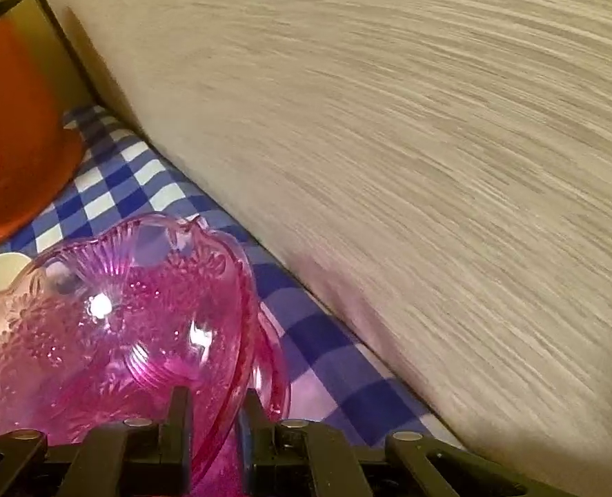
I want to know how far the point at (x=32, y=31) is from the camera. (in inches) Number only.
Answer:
21.7
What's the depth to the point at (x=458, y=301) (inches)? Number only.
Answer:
6.3
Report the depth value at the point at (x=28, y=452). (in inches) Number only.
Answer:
2.9
